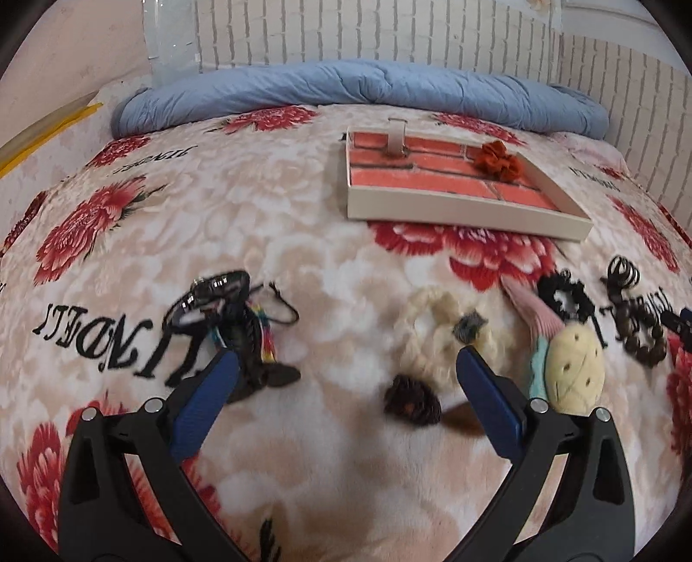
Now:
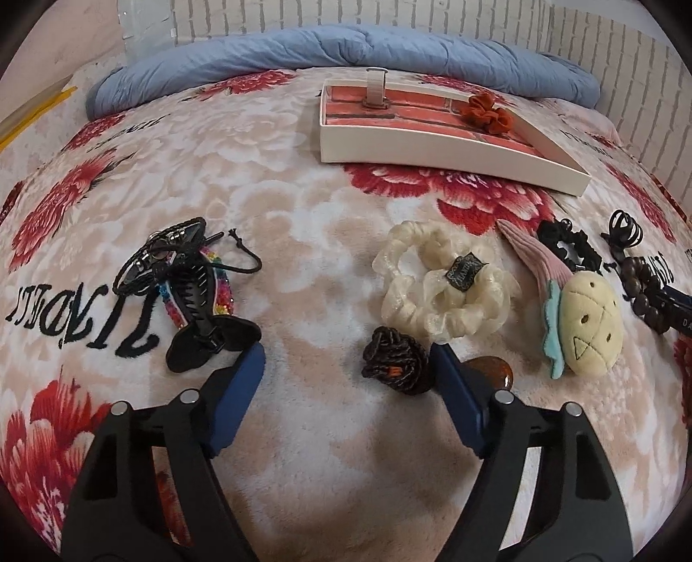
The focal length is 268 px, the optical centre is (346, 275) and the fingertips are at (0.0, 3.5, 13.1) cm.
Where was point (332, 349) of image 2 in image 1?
[359, 390]
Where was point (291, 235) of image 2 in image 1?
[323, 290]
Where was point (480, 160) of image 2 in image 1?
[490, 216]
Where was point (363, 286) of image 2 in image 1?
[385, 339]
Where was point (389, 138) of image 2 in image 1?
[408, 201]
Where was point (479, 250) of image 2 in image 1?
[483, 307]
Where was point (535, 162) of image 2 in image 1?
[540, 216]
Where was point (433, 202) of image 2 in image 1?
[445, 259]
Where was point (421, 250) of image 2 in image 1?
[433, 307]
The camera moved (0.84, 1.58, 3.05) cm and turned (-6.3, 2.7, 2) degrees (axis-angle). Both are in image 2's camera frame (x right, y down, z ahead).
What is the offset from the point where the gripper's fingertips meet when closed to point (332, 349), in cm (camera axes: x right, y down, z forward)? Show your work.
Match in image 1: (359, 390)
Lens distortion: too large to triangulate
Depth ≈ 12.1 cm
Right of the camera ≈ -0.6 cm
Down from the camera ≈ 3.5 cm
From the fingertips = (right, down, depth) − fingertips = (-0.6, 3.5, 12.1) − (0.0, 3.5, 13.1) = (-0.6, 0.0, -1.0) cm
Between the fingers? yes
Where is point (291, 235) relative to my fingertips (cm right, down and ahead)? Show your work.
Match in image 1: (323, 290)
Lens distortion: small
Without the rotation = (323, 290) rotated by (6.3, -2.7, -2) degrees = (310, 262)
Shift in y = 262 − 235 = 27 px
Pixels from centre = 262 − 275 = -13 px
Depth = (focal length × move down − pixels from centre × move ahead) ÷ shift = (268 × 1.58 − (-13) × 3.05) ÷ 27 = (423.44 − (-39.65)) ÷ 27 = 463.09 ÷ 27 = 17.2 cm
Right of the camera = (x − centre x) × depth ÷ focal length = (291 − 346) × 17.2 ÷ 268 = -3.5 cm
Down from the camera = (y − centre y) × depth ÷ focal length = (235 − 275) × 17.2 ÷ 268 = -2.6 cm
From the fingertips = (right, down, depth) − fingertips = (-3.5, -2.6, 17.2) − (0.0, 3.5, 13.1) = (-3.5, -6.1, 4.1) cm
Between the fingers? no
